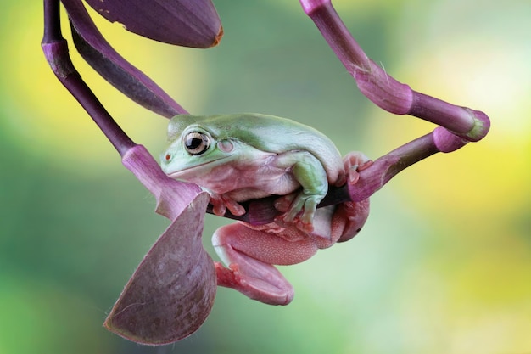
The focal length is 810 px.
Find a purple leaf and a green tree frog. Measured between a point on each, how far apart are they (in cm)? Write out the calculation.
Purple leaf: pixel (169, 285), depth ≈ 20.8 cm
Green tree frog: pixel (261, 175), depth ≈ 26.3 cm
Gap across the image ≈ 3.7 cm
Depth gap = 26.3 - 20.8 = 5.5 cm
Total distance = sqrt(gap across the image^2 + depth gap^2) = sqrt(3.7^2 + 5.5^2) = 6.6 cm
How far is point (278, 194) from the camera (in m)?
0.27
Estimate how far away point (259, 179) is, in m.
0.26
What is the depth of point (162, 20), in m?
0.25
